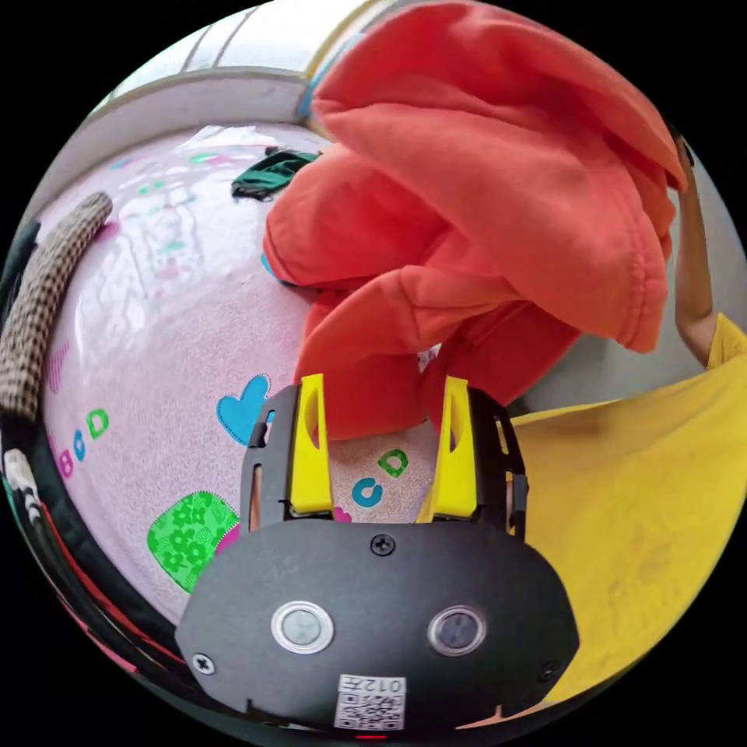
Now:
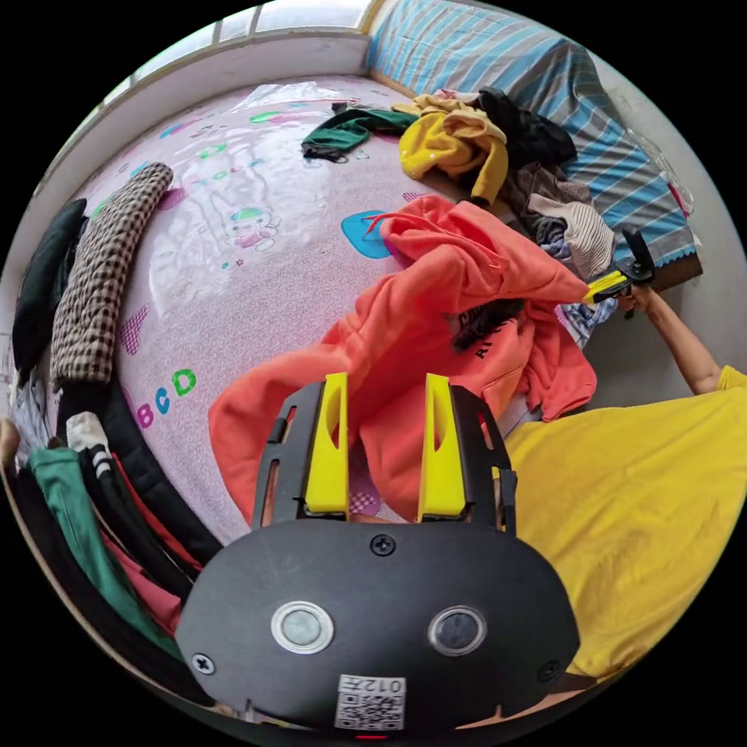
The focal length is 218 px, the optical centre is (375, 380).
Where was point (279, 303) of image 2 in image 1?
[195, 334]
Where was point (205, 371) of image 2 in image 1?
[118, 411]
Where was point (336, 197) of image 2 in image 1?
[257, 232]
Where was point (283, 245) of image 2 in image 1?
[202, 277]
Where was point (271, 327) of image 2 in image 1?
[185, 360]
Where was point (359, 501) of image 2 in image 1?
hidden
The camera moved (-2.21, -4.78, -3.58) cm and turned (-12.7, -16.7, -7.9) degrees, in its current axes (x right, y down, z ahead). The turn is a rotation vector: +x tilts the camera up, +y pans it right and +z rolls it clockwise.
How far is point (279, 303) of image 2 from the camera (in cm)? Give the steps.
Match in image 1: (195, 334)
Lens distortion: too large to triangulate
Estimated depth ~ 43.2 cm
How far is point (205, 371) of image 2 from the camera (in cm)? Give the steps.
Match in image 1: (118, 411)
Lens distortion: too large to triangulate
Estimated depth ~ 37.5 cm
